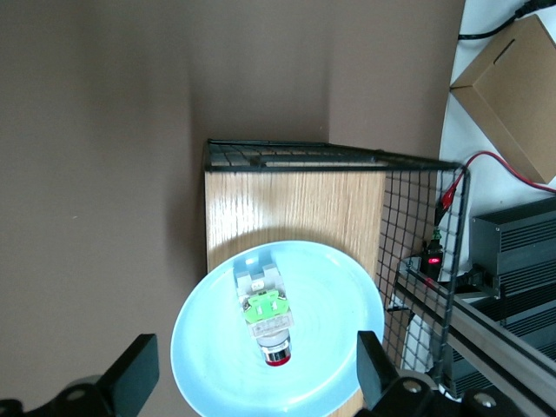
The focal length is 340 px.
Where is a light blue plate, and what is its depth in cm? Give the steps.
Pixel: (222, 375)
Edge pixels: (174, 328), (383, 328)
Size in pixels = 383 - 174 = 209 px
Real size ≈ 18.2 cm
Distance from the camera = focal length · real size / size in pixels = 340 · 18.2 / 209 = 29.6 cm
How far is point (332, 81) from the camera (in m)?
0.420
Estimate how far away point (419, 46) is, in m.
0.433
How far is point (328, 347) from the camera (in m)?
0.318
